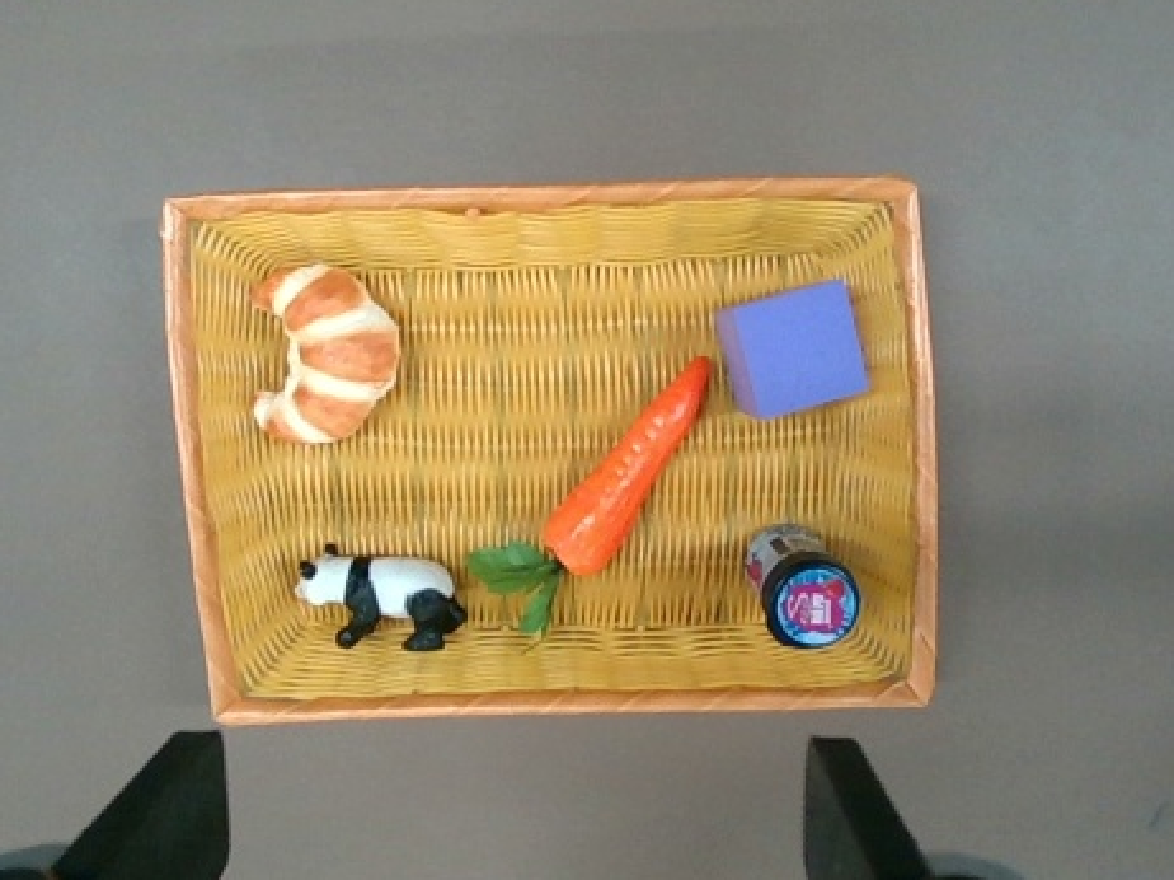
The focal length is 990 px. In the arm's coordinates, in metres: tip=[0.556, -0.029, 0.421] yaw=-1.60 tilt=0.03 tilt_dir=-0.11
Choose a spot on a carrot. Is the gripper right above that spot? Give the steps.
Carrot: pixel (595, 520)
Where the gripper would land: (559, 487)
Gap right in the picture ≈ 0.020 m
Gap up in the picture ≈ -0.013 m
Picture right, in the arm's axes = (cos(yaw), sin(yaw)) = (cos(-1.60), sin(-1.60)) = (-0.029, -1.000)
Picture up, in the arm's axes = (-sin(yaw), cos(yaw)) = (1.000, -0.029)
Move = gap right × picture right + gap up × picture up = 0.020 × (-0.029, -1.000) + (-0.013) × (1.000, -0.029) = (-0.014, -0.020) m
New position = tip + move = (0.556, -0.029) + (-0.014, -0.020) = (0.542, -0.049) m
Length of the move = √((-0.014)² + (-0.020)²) = 0.024 m
Lined up (within 0.02 m)? 0.024 ≥ 0.02, so no
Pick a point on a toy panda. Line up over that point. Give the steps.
Toy panda: pixel (402, 588)
Where the gripper would land: (559, 487)
Gap right in the picture ≈ -0.089 m
Gap up in the picture ≈ -0.052 m
Picture right, in the arm's axes = (cos(yaw), sin(yaw)) = (cos(-1.60), sin(-1.60)) = (-0.029, -1.000)
Picture up, in the arm's axes = (-sin(yaw), cos(yaw)) = (1.000, -0.029)
Move = gap right × picture right + gap up × picture up = -0.089 × (-0.029, -1.000) + (-0.052) × (1.000, -0.029) = (-0.049, 0.091) m
New position = tip + move = (0.556, -0.029) + (-0.049, 0.091) = (0.507, 0.062) m
Length of the move = √((-0.049)² + 0.091²) = 0.103 m
Lined up to begin with (within 0.02 m)? 0.103 ≥ 0.02, so no
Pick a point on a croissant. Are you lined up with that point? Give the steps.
Croissant: pixel (341, 334)
Where the gripper would land: (559, 487)
Gap right in the picture ≈ -0.113 m
Gap up in the picture ≈ 0.091 m
Picture right, in the arm's axes = (cos(yaw), sin(yaw)) = (cos(-1.60), sin(-1.60)) = (-0.029, -1.000)
Picture up, in the arm's axes = (-sin(yaw), cos(yaw)) = (1.000, -0.029)
Move = gap right × picture right + gap up × picture up = -0.113 × (-0.029, -1.000) + 0.091 × (1.000, -0.029) = (0.094, 0.110) m
New position = tip + move = (0.556, -0.029) + (0.094, 0.110) = (0.650, 0.081) m
Length of the move = √(0.094² + 0.110²) = 0.145 m
Lined up (within 0.02 m)? 0.145 ≥ 0.02, so no
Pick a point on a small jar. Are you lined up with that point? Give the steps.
Small jar: pixel (809, 591)
Where the gripper would land: (559, 487)
Gap right in the picture ≈ 0.127 m
Gap up in the picture ≈ -0.045 m
Picture right, in the arm's axes = (cos(yaw), sin(yaw)) = (cos(-1.60), sin(-1.60)) = (-0.029, -1.000)
Picture up, in the arm's axes = (-sin(yaw), cos(yaw)) = (1.000, -0.029)
Move = gap right × picture right + gap up × picture up = 0.127 × (-0.029, -1.000) + (-0.045) × (1.000, -0.029) = (-0.049, -0.126) m
New position = tip + move = (0.556, -0.029) + (-0.049, -0.126) = (0.507, -0.155) m
Length of the move = √((-0.049)² + (-0.126)²) = 0.135 m
Lined up (within 0.02 m)? 0.135 ≥ 0.02, so no
